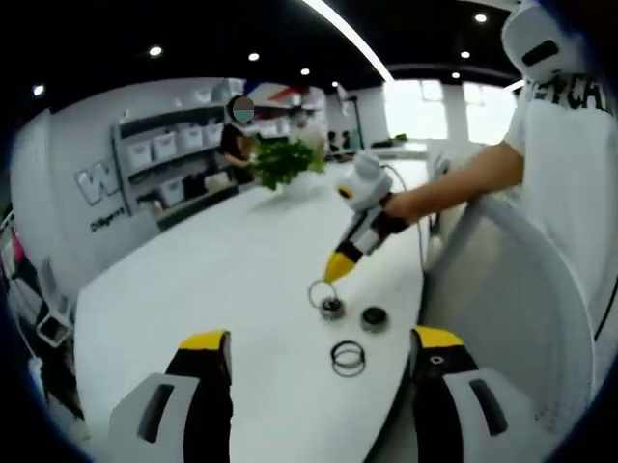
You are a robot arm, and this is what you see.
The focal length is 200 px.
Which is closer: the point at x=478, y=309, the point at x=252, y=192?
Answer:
point at x=478, y=309
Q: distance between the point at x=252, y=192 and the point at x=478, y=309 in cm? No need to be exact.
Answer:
134
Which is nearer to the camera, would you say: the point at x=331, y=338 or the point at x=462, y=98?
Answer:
point at x=331, y=338
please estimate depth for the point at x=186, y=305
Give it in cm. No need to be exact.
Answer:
38
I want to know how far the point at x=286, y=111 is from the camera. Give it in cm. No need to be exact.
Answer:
315
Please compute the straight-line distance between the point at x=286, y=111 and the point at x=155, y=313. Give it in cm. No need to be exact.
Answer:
370
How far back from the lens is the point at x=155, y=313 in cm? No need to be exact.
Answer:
36
